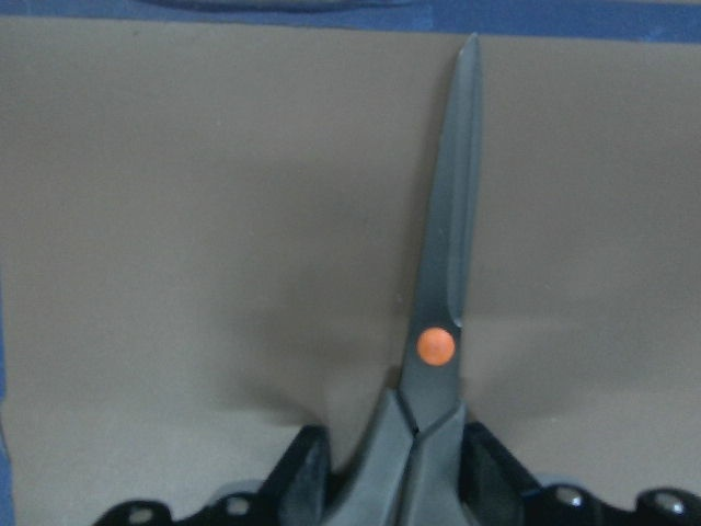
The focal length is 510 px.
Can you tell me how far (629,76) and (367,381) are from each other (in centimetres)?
11.1

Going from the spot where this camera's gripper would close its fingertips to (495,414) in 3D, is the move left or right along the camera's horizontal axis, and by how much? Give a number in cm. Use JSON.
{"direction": "right", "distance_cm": 3.0}

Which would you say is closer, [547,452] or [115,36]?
[115,36]

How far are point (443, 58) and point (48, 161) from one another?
0.357 ft

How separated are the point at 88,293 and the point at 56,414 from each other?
0.124ft

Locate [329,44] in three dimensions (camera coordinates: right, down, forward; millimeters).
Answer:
(-6, -58, 134)

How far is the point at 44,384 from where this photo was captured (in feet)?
0.476

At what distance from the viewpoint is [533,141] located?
0.139 metres

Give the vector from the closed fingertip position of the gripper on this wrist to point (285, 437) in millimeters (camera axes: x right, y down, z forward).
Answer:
(-32, -6, -10)

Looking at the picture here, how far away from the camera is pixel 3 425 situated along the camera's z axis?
5.77 inches

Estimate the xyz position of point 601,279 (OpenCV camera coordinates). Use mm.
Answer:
(71, 5, 145)

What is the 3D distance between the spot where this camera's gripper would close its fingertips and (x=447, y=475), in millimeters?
23

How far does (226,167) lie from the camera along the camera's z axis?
13.8cm

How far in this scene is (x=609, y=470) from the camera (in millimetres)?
154

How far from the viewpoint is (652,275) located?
0.478 ft

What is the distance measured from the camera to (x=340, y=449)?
151mm

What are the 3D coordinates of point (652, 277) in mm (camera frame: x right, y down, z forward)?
(86, 4, 146)

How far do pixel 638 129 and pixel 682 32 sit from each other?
0.092ft

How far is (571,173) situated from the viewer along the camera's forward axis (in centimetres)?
14.1

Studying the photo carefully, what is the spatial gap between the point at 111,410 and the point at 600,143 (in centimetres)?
15.7

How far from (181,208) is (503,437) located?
0.374 feet

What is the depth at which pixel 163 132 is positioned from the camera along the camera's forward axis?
0.136 metres
